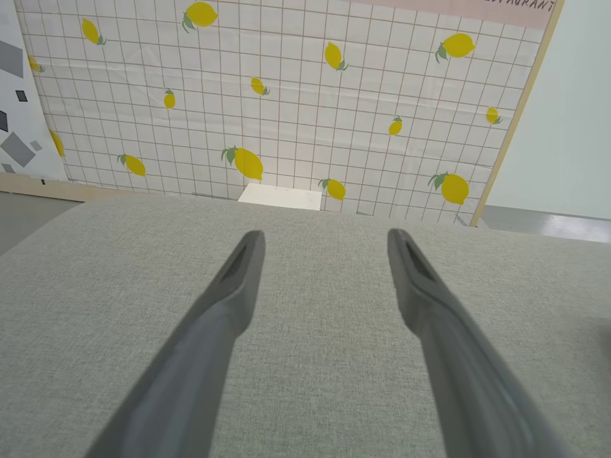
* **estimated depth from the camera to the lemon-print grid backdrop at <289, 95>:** 75 centimeters.
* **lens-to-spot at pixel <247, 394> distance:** 19 centimeters.
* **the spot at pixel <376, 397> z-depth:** 19 centimeters.
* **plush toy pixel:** Can't see any plush toy.
